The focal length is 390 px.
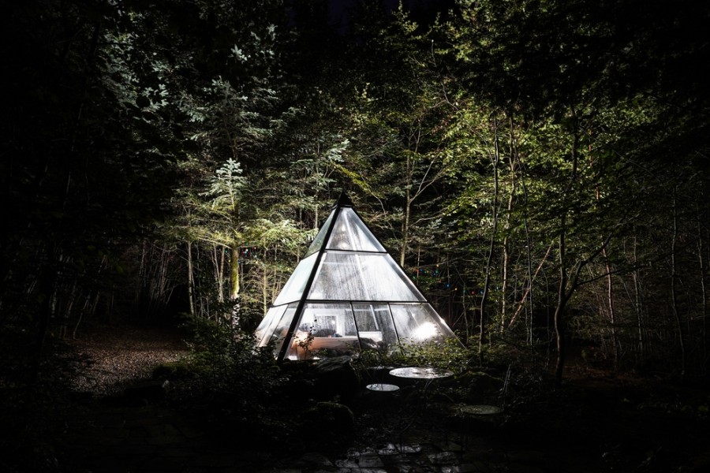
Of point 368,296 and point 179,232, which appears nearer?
point 368,296

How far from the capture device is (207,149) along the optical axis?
10844 millimetres

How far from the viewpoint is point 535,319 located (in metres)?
16.7

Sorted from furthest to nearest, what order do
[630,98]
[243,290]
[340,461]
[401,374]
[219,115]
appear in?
[243,290]
[219,115]
[401,374]
[340,461]
[630,98]

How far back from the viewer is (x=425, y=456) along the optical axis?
171 inches

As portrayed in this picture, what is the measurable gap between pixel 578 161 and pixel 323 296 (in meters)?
6.22

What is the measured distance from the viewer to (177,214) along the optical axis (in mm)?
11938

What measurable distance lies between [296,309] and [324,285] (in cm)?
82

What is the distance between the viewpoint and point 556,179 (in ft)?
22.8

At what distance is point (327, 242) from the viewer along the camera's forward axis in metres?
8.82

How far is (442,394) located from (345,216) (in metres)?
4.64

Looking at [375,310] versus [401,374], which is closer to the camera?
[401,374]

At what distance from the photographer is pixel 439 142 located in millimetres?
13180

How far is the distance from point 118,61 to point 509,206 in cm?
950

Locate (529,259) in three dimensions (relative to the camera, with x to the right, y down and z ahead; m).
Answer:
(3.48, 0.46, 7.70)

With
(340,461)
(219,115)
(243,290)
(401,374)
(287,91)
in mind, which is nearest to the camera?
(340,461)

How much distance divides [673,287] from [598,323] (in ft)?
8.74

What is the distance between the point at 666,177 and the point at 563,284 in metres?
2.23

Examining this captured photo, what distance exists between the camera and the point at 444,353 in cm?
741

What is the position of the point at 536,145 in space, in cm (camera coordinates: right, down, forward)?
(424, -213, 904)

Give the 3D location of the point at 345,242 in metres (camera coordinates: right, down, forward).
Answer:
(-0.21, 0.14, 9.07)

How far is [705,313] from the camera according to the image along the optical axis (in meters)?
7.61
